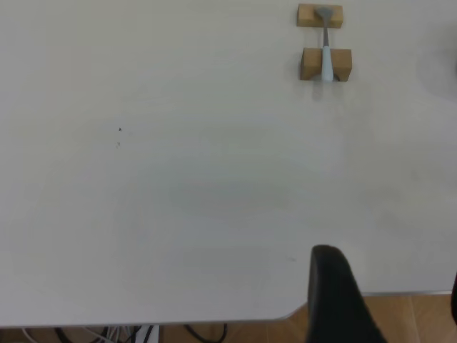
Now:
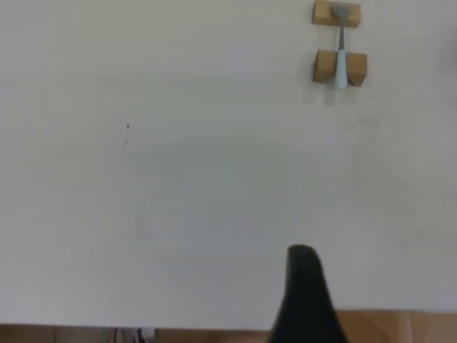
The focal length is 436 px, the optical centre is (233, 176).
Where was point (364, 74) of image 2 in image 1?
[349, 68]
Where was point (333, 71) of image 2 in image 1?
[319, 67]
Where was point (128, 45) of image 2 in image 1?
[119, 54]
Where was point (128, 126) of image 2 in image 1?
[120, 129]
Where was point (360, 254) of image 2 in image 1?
[358, 240]
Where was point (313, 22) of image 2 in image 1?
[297, 24]
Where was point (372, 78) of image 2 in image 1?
[357, 72]
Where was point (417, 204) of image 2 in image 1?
[410, 189]
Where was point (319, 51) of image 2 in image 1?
[305, 49]
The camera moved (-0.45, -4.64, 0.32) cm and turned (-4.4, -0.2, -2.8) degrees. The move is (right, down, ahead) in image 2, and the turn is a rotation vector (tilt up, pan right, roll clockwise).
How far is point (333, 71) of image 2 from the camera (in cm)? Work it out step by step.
In image 1: (319, 67)
Lens distortion: small
Without the rotation = (319, 67) rotated by (4.4, 0.2, 2.8) degrees = (329, 35)
Shift in y = 35 − 71 = -36 px
Pixels from centre = 35 − 176 = -141 px
Depth = (focal length × move down − pixels from centre × move ahead) ÷ shift = (436 × (-4.64) − (-141) × 0.32) ÷ (-36) = (-2023.04 − (-45.12)) ÷ (-36) = -1977.92 ÷ (-36) = 54.9 cm
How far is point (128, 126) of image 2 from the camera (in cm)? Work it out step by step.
In image 1: (120, 129)
Lens distortion: small
Without the rotation = (120, 129) rotated by (4.4, 0.2, 2.8) degrees = (124, 89)
Shift in y = 89 − 126 = -37 px
Pixels from centre = 89 − 176 = -87 px
Depth = (focal length × move down − pixels from centre × move ahead) ÷ shift = (436 × (-4.64) − (-87) × 0.32) ÷ (-37) = (-2023.04 − (-27.84)) ÷ (-37) = -1995.2 ÷ (-37) = 53.9 cm
